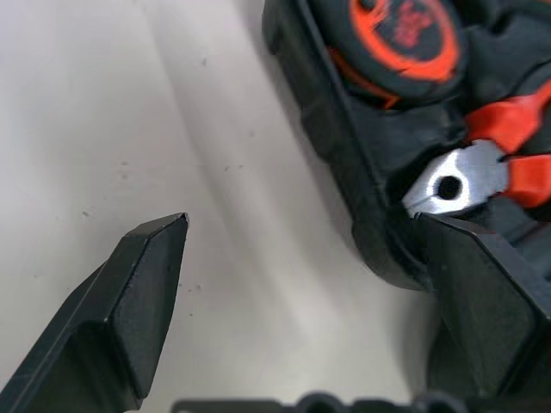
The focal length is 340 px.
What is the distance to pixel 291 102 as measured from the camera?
0.133 m

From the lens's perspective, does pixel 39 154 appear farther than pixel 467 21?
No

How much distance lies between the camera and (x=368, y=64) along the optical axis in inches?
4.27

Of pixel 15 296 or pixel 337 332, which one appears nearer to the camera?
pixel 15 296

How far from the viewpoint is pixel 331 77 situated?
4.25 inches

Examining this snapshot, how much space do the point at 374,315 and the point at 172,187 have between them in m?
0.087

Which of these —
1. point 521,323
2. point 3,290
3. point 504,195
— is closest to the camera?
point 521,323

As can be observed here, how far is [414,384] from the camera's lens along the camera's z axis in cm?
12.7

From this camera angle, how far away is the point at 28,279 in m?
0.095

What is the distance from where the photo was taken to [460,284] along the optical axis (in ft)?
0.262

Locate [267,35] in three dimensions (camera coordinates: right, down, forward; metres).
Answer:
(-0.003, -0.066, 0.129)

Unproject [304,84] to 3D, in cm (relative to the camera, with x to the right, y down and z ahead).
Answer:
(1.0, -4.4, 12.1)

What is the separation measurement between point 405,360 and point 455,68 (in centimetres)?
10.8

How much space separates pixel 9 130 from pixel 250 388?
4.27 inches

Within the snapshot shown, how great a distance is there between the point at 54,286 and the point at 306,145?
95 millimetres

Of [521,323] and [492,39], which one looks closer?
[521,323]

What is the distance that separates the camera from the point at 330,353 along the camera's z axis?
12.0 cm

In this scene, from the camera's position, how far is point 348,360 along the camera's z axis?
121 mm

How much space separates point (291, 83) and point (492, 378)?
0.363 ft

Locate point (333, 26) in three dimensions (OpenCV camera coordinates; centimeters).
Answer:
(1.8, -5.8, 10.7)

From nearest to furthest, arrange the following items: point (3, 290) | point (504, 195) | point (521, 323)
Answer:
point (521, 323), point (3, 290), point (504, 195)

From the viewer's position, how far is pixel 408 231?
0.110 m
